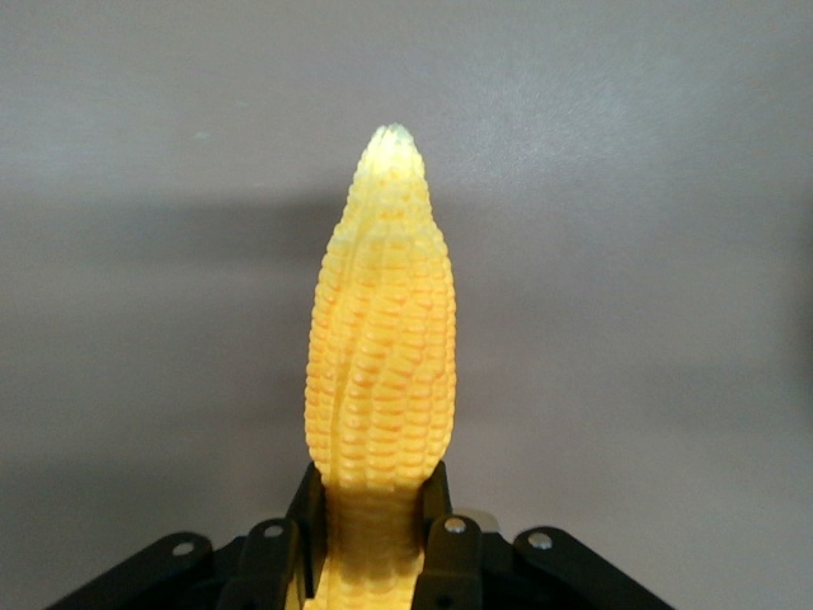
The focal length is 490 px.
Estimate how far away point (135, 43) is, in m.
0.204
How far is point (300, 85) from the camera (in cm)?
20.6
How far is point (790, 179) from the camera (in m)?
0.207
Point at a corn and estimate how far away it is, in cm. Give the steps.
Location: (379, 393)
Edges: (307, 364), (454, 372)
Size in the image = sqrt((454 - 307)**2 + (372 - 364)**2) = 147 px
Physical size ~ 4.5 cm
Distance from the camera = focal length * physical size / size in the image = 490 * 4.5 / 147 = 15.0 cm
